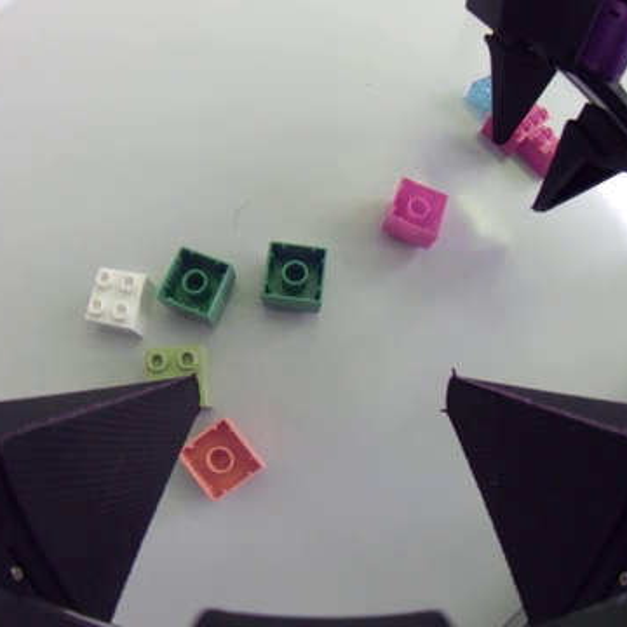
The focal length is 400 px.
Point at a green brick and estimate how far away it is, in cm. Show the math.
Position in the image: (296, 262)
Edge pixels: (265, 274), (322, 280)
Apparent span = √((322 − 265)² + (280 − 274)²) = 57 px
Actual span ≈ 3.1 cm
Depth = focal length × actual span / apparent span = 400 × 3.1 / 57 = 21.8 cm
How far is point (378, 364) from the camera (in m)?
0.21
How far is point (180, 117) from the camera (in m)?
0.27
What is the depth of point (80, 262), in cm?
22.0
